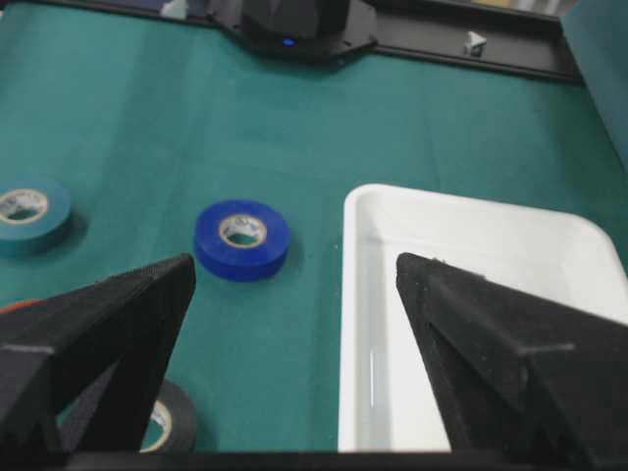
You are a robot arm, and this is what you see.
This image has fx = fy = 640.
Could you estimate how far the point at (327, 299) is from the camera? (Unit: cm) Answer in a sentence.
Looking through the camera, the point at (327, 299) is about 47.3 cm away.
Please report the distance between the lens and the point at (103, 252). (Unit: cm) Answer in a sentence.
The point at (103, 252) has a depth from the camera of 46.9 cm.
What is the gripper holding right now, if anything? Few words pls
nothing, it's open
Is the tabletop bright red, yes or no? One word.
No
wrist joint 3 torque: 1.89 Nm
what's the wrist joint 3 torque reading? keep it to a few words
1.89 Nm
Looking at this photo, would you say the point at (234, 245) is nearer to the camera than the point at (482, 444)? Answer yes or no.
No.
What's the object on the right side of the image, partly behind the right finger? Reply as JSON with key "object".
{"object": "white tray"}
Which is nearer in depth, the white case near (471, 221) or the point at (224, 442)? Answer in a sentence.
Comparing the white case near (471, 221) with the point at (224, 442), the nearer to the camera is the point at (224, 442).
